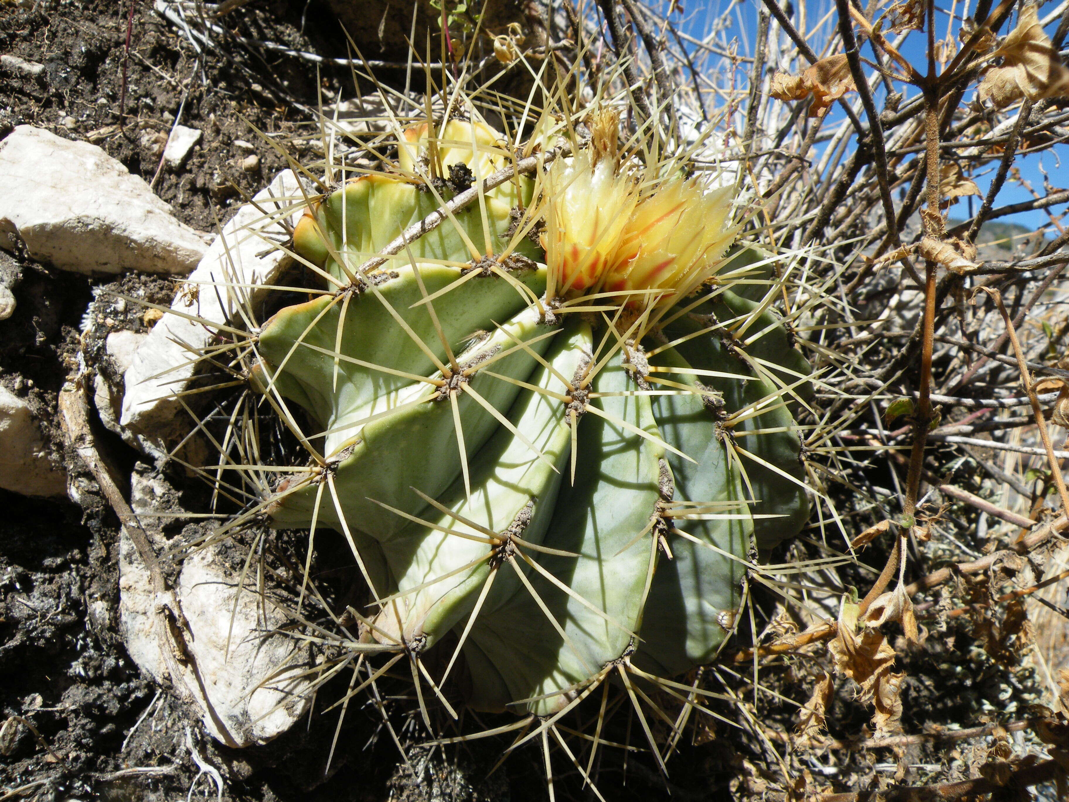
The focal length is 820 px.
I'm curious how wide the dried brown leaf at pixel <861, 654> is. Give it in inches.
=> Approx. 0.6 in
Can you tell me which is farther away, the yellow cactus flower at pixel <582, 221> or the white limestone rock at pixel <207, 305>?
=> The white limestone rock
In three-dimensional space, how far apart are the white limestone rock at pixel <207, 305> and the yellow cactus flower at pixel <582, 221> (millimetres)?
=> Approx. 126 mm
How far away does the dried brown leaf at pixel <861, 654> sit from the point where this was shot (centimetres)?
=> Approx. 22.1 cm
